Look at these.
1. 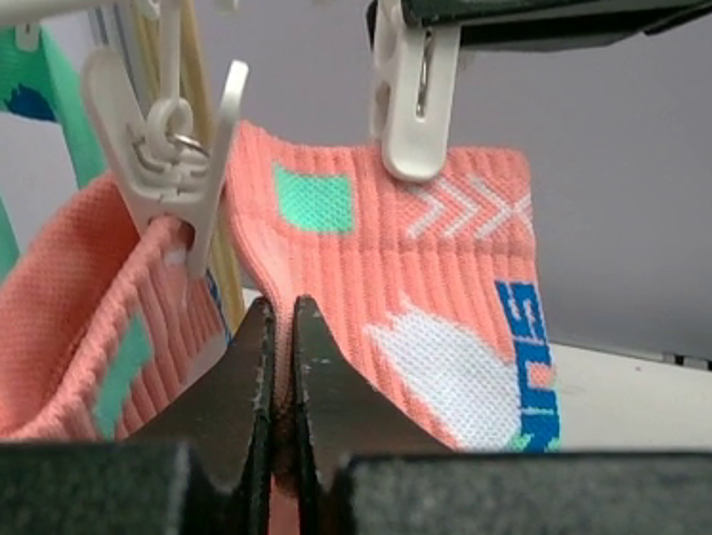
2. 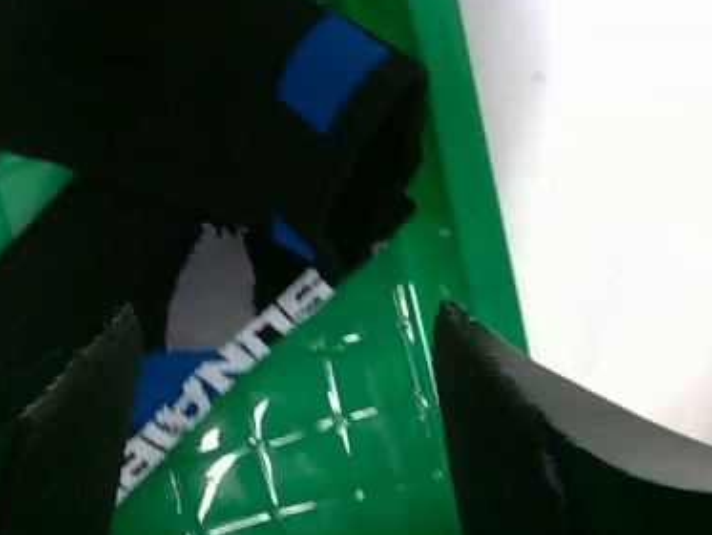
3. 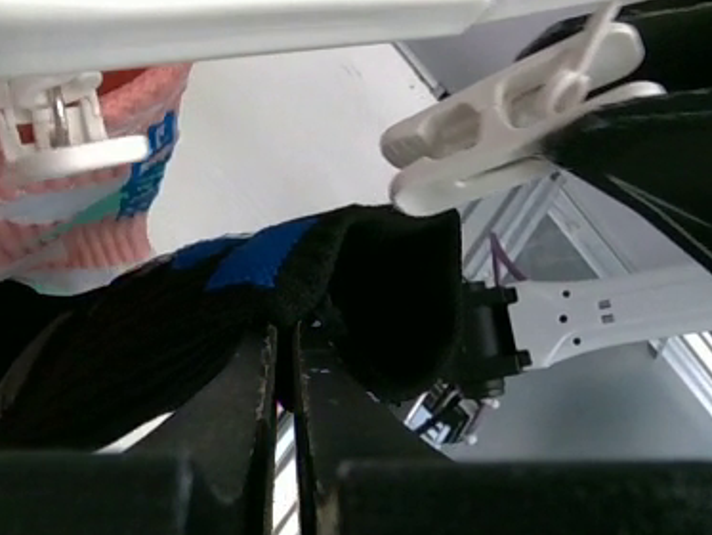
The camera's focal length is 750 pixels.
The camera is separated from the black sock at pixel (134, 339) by 16.7 centimetres.
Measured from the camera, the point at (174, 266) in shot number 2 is 21.6 centimetres away.
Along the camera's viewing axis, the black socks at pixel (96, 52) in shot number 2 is 17.8 centimetres out.
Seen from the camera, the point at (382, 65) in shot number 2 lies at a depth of 15.7 centimetres.
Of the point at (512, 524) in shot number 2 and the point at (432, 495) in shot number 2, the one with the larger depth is the point at (432, 495) in shot number 2.
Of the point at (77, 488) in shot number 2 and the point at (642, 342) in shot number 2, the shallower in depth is the point at (77, 488) in shot number 2.
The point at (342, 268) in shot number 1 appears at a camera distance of 16.9 centimetres.
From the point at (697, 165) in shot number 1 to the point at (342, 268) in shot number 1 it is 62.2 centimetres.
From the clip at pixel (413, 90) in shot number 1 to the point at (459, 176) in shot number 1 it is 2.3 centimetres.
